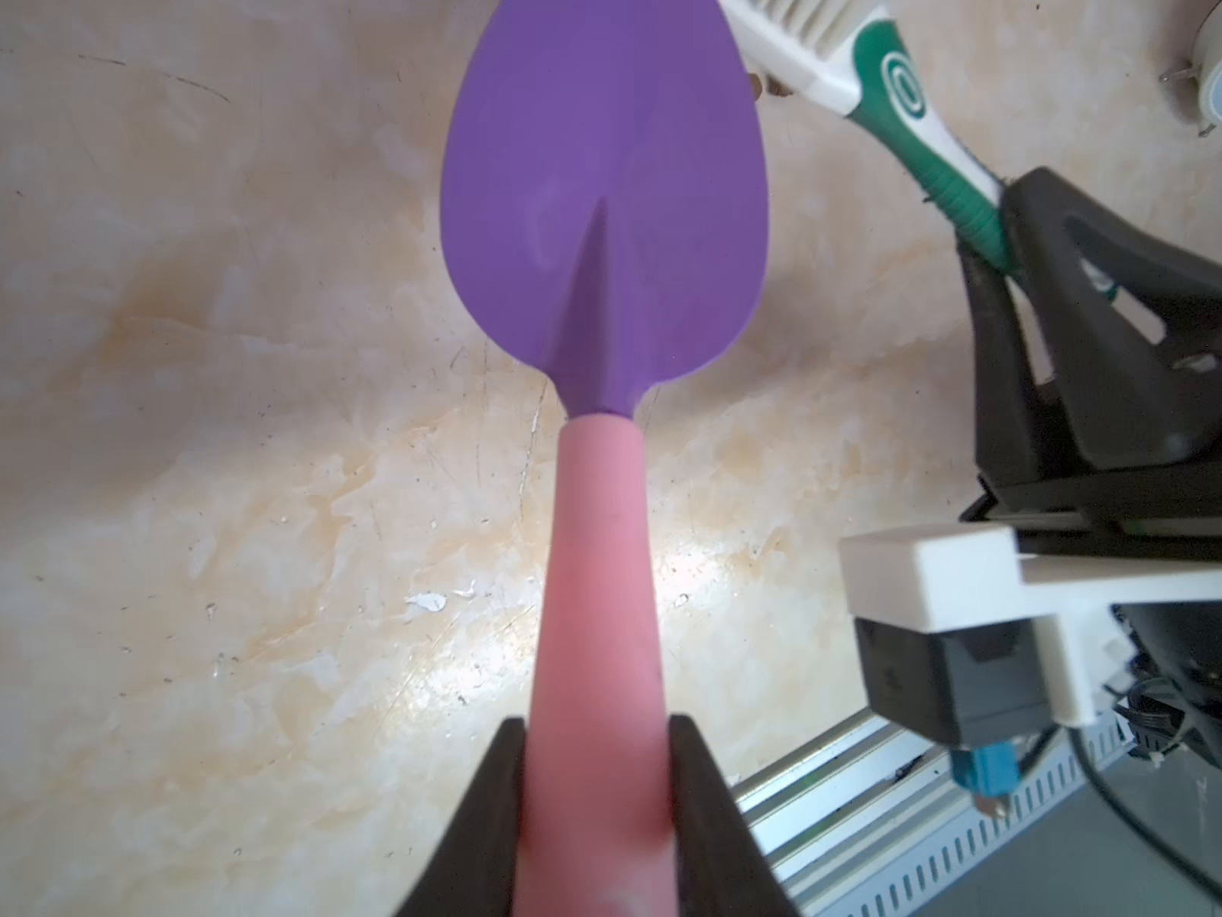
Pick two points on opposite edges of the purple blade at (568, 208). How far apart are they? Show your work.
Physical span ≈ 7.3 cm
Opposite edges: (440, 208), (767, 208)
Apparent span = 767 − 440 = 327 px
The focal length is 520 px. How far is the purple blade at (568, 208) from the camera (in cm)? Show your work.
Distance = focal length × physical span ÷ apparent span = 520 × 7.3 ÷ 327 = 11.6 cm
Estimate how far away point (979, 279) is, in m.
0.162
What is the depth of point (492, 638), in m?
0.244
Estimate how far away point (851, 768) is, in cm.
30.8
